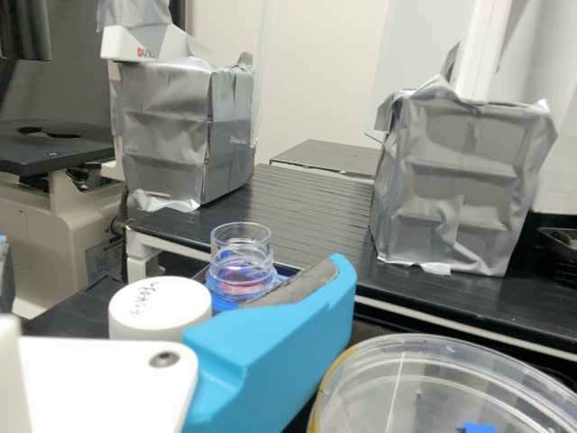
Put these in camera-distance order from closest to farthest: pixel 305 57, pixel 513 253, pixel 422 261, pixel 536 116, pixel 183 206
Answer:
pixel 536 116 → pixel 422 261 → pixel 513 253 → pixel 183 206 → pixel 305 57

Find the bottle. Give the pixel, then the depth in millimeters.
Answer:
(241, 242), 224 millimeters

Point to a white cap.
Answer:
[160, 307]

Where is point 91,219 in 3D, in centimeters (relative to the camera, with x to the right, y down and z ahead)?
(-20.4, 0.3, 40.3)

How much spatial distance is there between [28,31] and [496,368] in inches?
18.23

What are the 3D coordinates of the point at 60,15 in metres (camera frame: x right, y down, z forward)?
(-0.521, -0.453, 0.895)

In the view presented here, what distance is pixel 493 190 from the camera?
0.254 metres

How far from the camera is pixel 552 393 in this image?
131 millimetres

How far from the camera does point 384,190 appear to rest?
0.928 feet

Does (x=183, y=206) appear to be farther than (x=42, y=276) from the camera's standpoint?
No

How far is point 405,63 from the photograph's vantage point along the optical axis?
0.463 meters

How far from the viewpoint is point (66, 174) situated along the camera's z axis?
1.268 feet

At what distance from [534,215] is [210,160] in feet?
0.831

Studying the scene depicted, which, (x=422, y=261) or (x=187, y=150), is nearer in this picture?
(x=422, y=261)

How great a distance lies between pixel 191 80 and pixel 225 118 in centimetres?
4.2

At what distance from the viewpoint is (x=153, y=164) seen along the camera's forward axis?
0.340 metres

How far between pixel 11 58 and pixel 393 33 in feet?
1.377

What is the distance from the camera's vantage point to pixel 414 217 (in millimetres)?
266

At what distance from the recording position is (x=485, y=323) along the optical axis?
0.727 ft
